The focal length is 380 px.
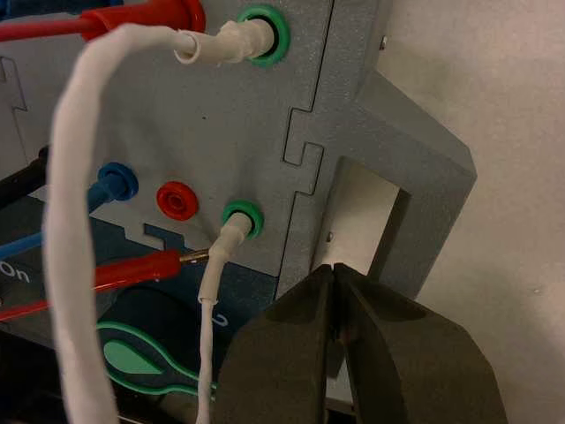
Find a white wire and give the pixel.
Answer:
[74,177]

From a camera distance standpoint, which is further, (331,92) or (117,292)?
(117,292)

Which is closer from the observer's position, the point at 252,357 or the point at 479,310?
the point at 252,357

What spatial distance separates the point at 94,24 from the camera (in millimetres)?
73

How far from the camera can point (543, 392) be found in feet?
0.790

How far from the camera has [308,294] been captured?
0.352 feet

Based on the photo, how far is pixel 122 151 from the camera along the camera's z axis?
128 mm

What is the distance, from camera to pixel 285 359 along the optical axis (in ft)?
0.242

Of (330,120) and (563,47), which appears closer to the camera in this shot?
(330,120)

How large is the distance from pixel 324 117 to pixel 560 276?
7.17 inches

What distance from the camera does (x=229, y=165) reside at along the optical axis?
118mm

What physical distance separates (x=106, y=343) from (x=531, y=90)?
0.688ft

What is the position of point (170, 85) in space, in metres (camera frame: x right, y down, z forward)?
(-0.032, -0.036, 0.110)

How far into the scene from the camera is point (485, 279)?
0.211 m

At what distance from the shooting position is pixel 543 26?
0.144 m

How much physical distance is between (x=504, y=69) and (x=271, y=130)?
118 mm

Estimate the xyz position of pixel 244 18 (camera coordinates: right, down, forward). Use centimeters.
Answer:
(-0.9, -4.8, 9.3)

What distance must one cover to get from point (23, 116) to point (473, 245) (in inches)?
8.37
